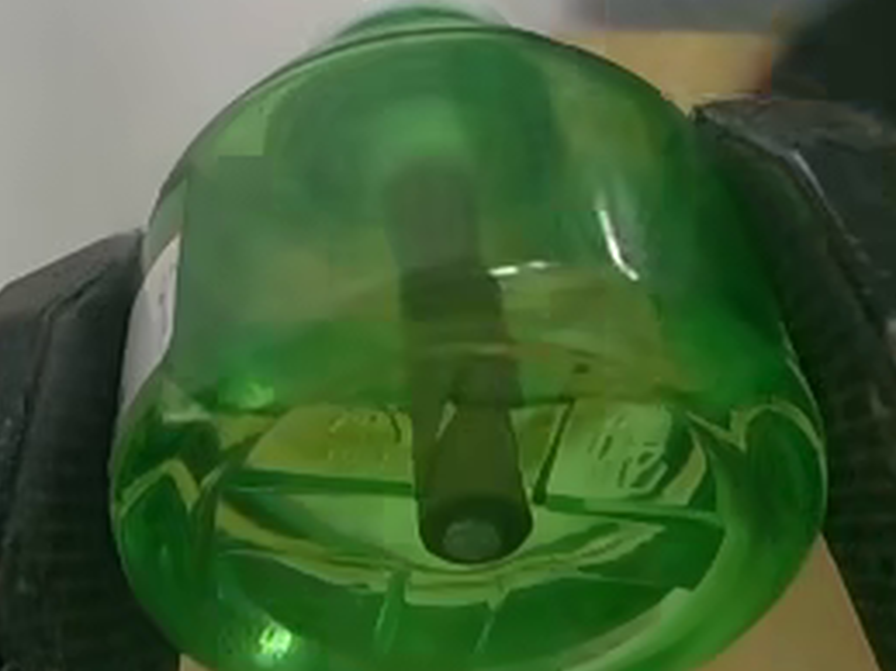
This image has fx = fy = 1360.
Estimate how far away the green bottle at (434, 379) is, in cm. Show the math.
Actual size: about 4.7 cm
Edges: (155, 215), (784, 585)
Size in pixels = sqrt((784 - 155)^2 + (585 - 215)^2) = 730 px
Distance = focal length * actual size / size in pixels = 1360 * 4.7 / 730 = 8.8 cm
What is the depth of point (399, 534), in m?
0.085
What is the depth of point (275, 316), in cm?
7.8
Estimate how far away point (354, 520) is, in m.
0.084
